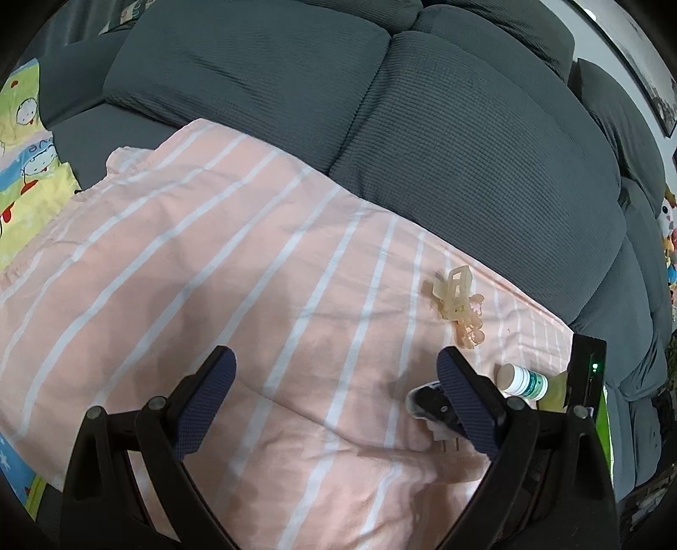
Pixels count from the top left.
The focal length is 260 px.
In the comparison between pixel (444, 366) and pixel (418, 284), the closer to the camera is pixel (444, 366).
The camera is separated from pixel (170, 121) by 35.8 centimetres.
From the camera, pixel (382, 423) is more distant than pixel (144, 383) by 6.5 centimetres.
Along the camera's viewing axis, pixel (323, 150) is 40.8 centimetres out.
The z-distance from the camera to pixel (425, 259) is 40.7 centimetres.
The estimated distance from pixel (425, 259) to pixel (170, 121) is 54.7 centimetres.
